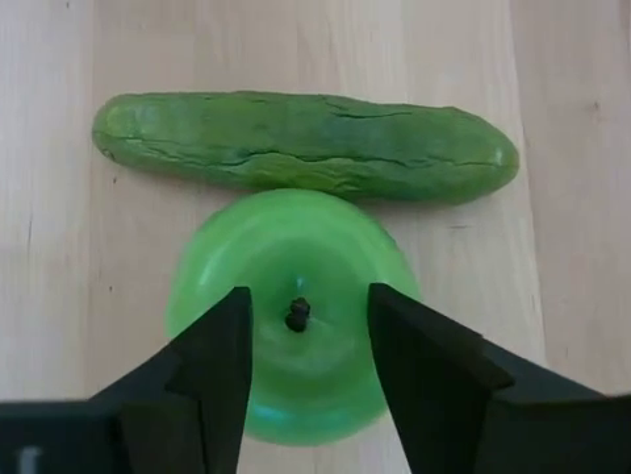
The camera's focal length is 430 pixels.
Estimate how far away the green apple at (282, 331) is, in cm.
11.9
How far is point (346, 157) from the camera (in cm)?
14.6
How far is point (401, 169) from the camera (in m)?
0.15
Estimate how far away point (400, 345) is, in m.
0.09
